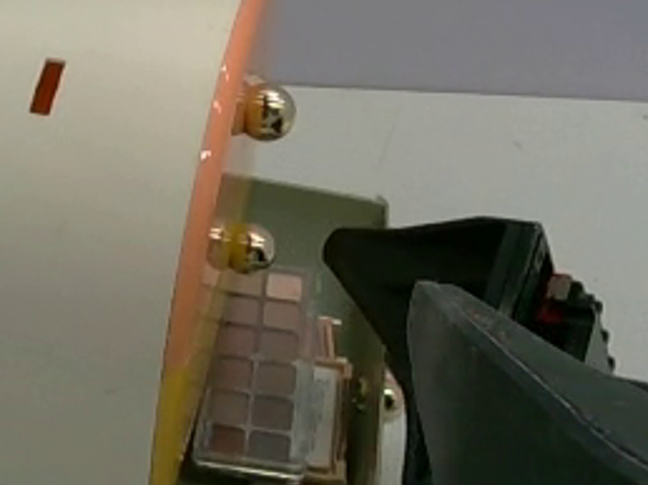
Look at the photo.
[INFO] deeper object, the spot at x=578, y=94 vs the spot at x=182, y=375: the spot at x=578, y=94
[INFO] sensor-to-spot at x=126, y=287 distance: 31.5 centimeters
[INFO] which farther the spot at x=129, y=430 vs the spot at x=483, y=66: the spot at x=483, y=66
